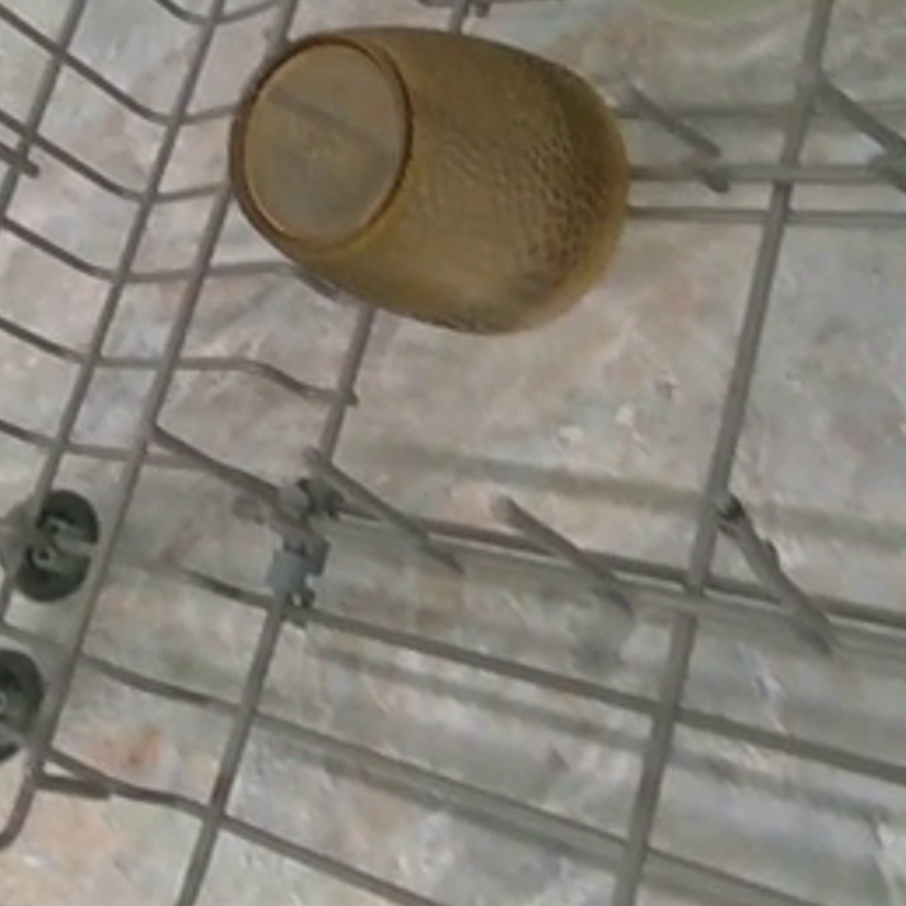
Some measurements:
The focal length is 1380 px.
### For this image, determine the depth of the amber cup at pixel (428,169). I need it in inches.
11.2 inches.

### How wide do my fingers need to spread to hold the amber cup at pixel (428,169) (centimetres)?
6.3 centimetres.

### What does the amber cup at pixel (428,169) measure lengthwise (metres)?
0.093 metres.

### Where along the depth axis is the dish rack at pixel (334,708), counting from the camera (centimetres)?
37.4 centimetres.

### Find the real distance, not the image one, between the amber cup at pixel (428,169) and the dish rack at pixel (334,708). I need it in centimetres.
16.7 centimetres.

